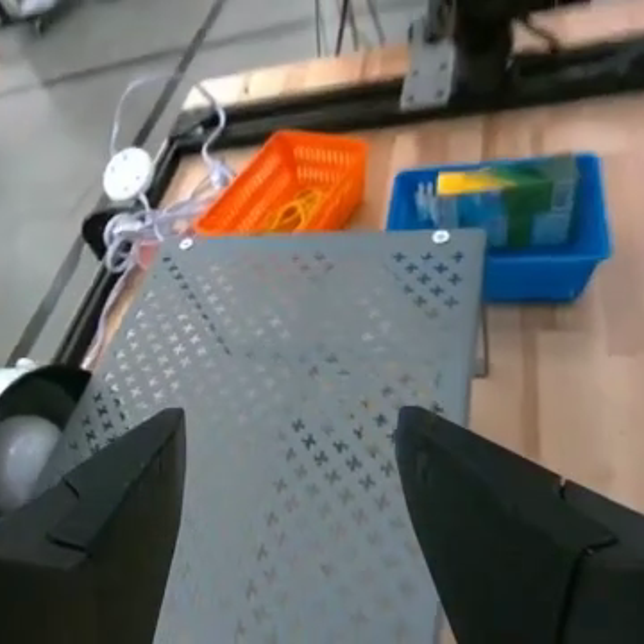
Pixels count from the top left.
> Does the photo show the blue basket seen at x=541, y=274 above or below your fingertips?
Above.
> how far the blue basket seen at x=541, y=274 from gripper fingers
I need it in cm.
Around 36.1 centimetres.
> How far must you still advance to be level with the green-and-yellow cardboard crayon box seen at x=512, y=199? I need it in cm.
Around 34.0 centimetres.
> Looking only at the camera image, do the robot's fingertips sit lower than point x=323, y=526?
No.
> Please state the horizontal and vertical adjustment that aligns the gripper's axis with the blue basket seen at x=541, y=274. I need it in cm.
19.9 centimetres to the right / 4.8 centimetres down.
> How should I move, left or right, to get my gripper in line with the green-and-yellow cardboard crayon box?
Right.
